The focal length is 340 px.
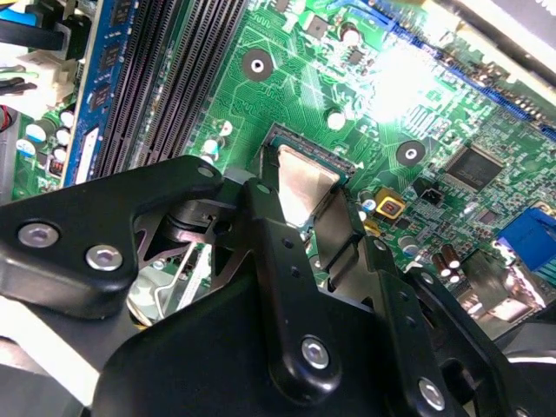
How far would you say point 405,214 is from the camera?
0.17 m

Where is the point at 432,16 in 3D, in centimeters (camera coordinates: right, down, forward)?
(2.7, -3.4, 6.0)

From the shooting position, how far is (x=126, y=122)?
0.464ft

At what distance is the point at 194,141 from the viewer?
0.498 feet

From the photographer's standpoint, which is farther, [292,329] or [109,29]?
[109,29]

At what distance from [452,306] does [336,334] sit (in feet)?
0.17

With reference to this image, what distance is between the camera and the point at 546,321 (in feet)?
0.41

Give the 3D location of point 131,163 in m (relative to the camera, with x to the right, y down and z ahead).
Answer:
(-0.065, -0.019, 0.154)

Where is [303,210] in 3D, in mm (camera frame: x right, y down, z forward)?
(13, 2, 163)

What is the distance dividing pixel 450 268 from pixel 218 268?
12.5 centimetres

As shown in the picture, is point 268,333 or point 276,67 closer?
point 268,333

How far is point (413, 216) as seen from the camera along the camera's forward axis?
0.17 metres

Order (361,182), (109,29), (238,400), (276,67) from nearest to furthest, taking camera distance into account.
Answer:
(238,400)
(109,29)
(276,67)
(361,182)

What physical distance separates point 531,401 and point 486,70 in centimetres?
8.2

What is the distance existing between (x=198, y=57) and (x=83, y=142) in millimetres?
53

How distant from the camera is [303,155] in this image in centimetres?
14.9

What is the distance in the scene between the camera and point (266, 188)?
0.376 ft

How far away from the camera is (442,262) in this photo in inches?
6.91

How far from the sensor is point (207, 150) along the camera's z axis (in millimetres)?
146

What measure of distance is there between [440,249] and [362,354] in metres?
0.12

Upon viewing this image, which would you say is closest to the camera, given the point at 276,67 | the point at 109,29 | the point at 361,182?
the point at 109,29

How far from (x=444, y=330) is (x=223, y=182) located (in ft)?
0.28

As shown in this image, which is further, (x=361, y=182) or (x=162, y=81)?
(x=361, y=182)
